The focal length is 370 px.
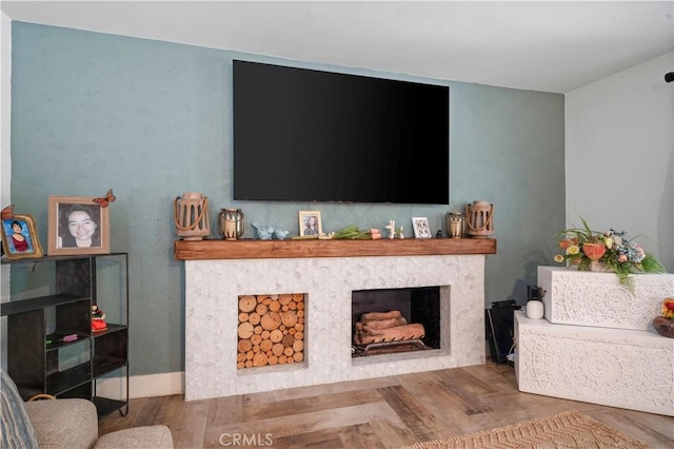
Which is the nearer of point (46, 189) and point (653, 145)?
point (46, 189)

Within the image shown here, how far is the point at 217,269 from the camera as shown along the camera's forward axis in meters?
2.45

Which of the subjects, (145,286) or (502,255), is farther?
(502,255)

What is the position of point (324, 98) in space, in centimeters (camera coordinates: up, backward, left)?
(97, -283, 9)

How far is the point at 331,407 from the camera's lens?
230 cm

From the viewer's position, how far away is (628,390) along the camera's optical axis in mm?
2297

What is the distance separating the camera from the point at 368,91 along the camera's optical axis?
292cm

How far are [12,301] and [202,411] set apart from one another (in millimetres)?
1259

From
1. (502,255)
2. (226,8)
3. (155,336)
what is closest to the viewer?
(226,8)

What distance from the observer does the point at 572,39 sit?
8.24ft

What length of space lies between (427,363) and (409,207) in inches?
49.6

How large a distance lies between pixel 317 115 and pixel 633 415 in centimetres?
286

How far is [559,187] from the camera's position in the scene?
354cm

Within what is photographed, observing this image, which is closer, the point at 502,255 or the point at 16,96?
the point at 16,96

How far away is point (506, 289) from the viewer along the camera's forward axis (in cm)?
337

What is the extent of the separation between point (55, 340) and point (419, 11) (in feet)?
9.16

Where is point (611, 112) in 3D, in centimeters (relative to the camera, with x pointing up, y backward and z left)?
(97, -315, -237)

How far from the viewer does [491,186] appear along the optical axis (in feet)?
10.9

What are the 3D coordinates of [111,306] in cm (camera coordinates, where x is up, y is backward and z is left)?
(-55, -246, 152)

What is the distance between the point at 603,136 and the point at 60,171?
4253 millimetres

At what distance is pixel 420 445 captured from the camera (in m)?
1.90

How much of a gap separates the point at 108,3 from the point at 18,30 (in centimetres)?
72

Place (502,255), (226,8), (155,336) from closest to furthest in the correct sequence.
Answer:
1. (226,8)
2. (155,336)
3. (502,255)
